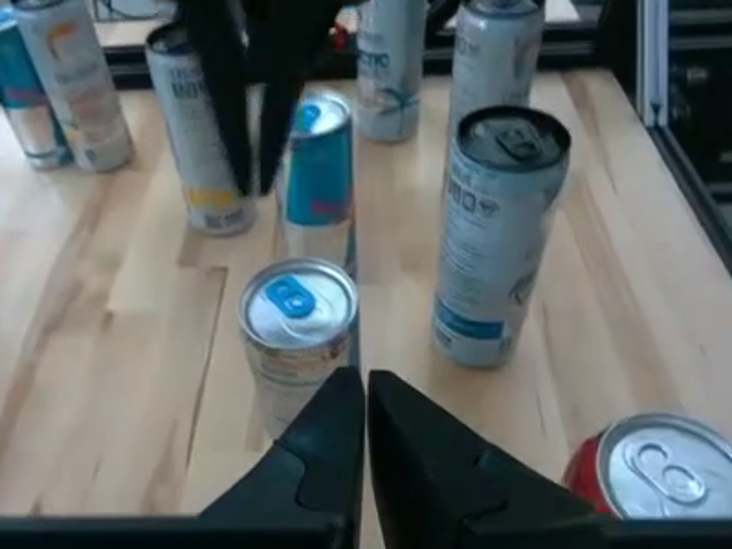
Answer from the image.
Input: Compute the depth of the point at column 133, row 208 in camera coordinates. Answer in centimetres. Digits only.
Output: 50.5
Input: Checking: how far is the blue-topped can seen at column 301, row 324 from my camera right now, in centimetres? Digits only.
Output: 24.5
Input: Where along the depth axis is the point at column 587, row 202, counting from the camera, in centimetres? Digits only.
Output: 50.2
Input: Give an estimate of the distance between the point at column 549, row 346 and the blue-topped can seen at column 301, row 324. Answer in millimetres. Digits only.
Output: 215
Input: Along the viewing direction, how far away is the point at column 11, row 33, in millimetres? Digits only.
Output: 462
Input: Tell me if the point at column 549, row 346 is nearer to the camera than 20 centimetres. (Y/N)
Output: N
